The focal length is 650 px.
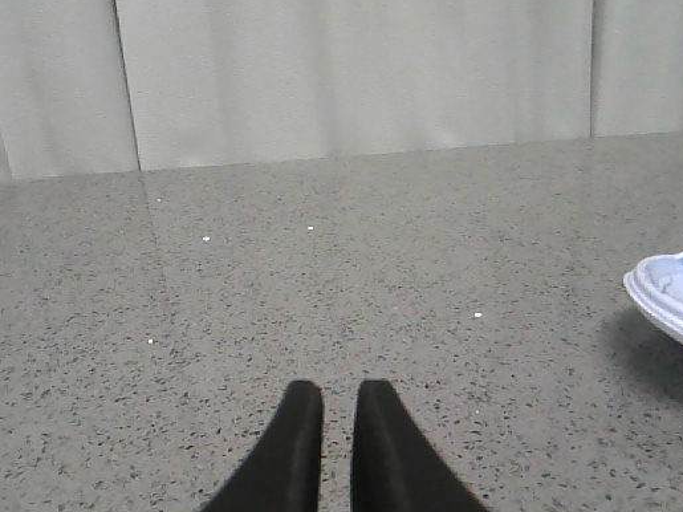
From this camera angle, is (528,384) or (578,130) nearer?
(528,384)

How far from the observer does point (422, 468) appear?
85 mm

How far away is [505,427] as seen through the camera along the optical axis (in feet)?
0.829

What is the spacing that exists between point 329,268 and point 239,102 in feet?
0.896

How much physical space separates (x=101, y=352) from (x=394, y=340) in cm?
14.4

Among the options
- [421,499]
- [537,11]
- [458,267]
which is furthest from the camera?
[537,11]

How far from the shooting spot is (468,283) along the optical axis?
1.203 feet

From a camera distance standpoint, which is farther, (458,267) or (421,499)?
(458,267)

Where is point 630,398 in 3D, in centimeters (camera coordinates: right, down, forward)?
(11.5, 5.7, 26.5)

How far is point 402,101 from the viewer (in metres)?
0.633

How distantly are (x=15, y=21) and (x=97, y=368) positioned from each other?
39.2 cm

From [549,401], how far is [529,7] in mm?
454

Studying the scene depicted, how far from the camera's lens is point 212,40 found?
1.901 feet

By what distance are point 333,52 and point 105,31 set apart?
0.671 ft

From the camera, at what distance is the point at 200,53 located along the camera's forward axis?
1.914ft

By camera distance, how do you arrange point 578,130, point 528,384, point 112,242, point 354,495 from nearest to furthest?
1. point 354,495
2. point 528,384
3. point 112,242
4. point 578,130

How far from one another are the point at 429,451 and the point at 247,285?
0.985 feet

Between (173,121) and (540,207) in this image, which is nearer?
(540,207)

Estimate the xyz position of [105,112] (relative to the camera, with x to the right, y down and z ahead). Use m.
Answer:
(-0.218, -0.133, 0.605)

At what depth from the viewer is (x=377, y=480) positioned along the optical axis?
0.277ft

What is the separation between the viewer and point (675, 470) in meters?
0.228

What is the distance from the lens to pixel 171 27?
573 millimetres

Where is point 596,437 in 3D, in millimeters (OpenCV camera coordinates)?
(94, 67, 245)
